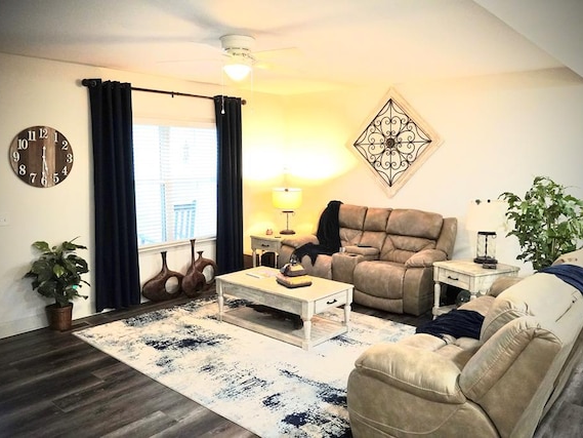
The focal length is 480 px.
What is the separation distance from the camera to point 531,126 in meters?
4.95

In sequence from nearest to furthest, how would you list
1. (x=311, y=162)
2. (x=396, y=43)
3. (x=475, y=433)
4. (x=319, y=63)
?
(x=475, y=433), (x=396, y=43), (x=319, y=63), (x=311, y=162)

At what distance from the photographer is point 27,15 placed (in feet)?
10.1

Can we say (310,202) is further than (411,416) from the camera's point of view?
Yes

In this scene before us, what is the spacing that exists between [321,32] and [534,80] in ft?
8.85

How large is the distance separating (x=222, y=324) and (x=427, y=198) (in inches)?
113

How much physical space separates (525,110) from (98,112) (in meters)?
4.42

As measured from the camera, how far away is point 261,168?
6907 mm

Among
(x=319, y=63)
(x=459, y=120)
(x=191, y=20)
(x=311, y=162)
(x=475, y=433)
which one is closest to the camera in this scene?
(x=475, y=433)

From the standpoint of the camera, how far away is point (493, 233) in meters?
4.68

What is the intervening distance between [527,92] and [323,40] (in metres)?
2.54

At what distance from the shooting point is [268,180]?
7.04m

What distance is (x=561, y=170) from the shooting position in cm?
482

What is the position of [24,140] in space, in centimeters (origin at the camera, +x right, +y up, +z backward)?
(-250, 74, -446)

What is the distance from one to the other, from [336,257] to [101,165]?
9.04 feet

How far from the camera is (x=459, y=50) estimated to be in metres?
3.96

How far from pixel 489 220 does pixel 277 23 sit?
2740 mm

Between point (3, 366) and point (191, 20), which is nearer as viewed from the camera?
point (191, 20)

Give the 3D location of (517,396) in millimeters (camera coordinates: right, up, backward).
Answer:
(977, -765, -2056)

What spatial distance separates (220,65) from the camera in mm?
4774

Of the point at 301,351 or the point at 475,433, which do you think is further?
the point at 301,351

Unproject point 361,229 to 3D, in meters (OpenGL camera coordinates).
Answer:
(0.89, -0.13, -6.12)

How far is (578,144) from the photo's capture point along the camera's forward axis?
185 inches
